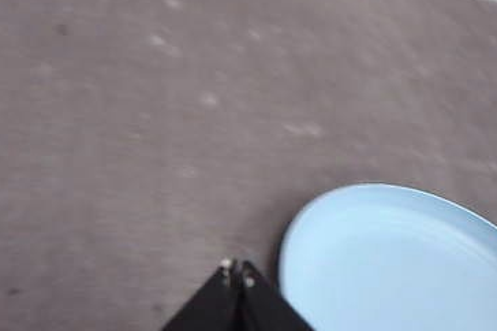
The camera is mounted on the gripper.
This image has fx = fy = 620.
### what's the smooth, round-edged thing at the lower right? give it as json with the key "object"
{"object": "plate"}

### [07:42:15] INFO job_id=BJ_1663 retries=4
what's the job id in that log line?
the job id is BJ_1663.

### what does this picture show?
a light blue plate, partly out of frame, lies on a brownish-grey surface, with the dark tip of a gripper at the bottom edge.

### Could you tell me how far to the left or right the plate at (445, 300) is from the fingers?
0.131 m right.

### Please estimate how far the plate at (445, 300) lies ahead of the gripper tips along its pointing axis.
0.220 m.

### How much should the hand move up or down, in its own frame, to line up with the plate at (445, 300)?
0.150 m down.

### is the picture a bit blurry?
yes, it's blurry

